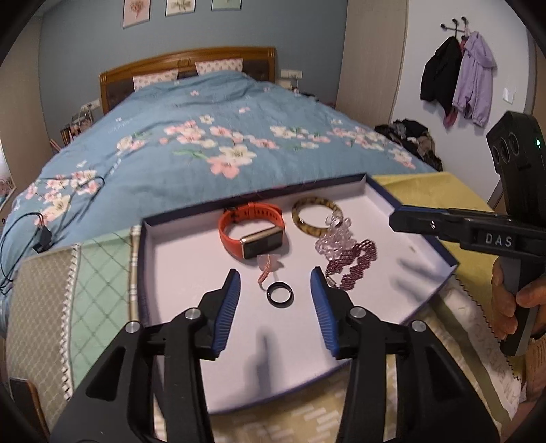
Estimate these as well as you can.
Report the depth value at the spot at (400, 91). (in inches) 55.6 inches.
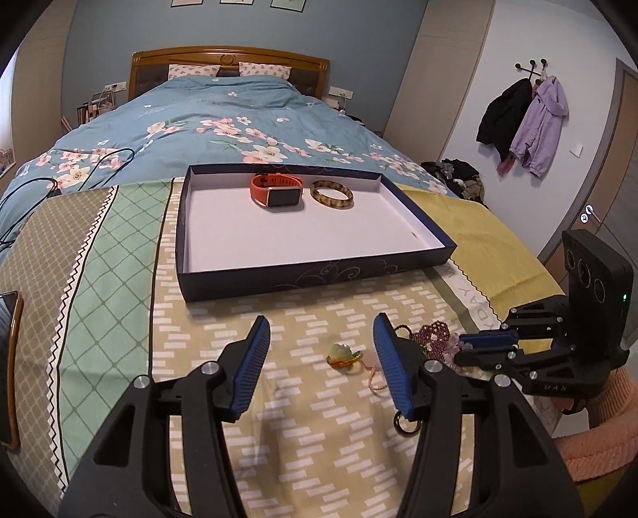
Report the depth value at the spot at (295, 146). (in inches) 30.5 inches.
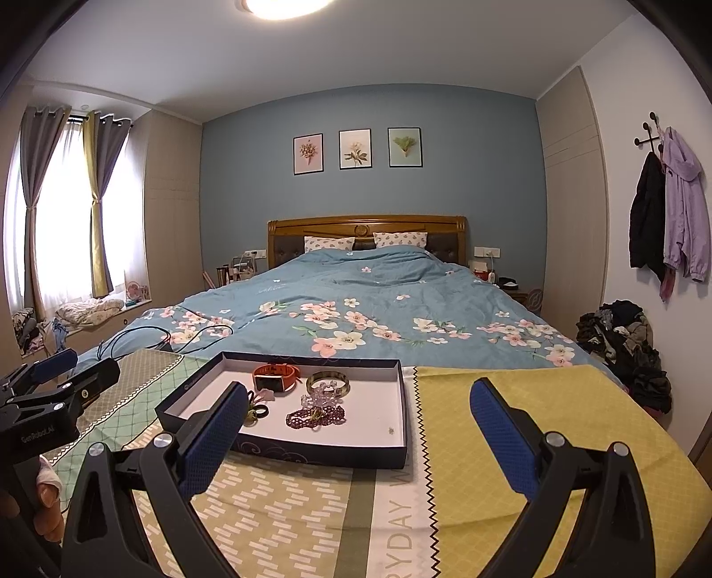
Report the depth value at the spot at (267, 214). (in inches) 98.9 inches.
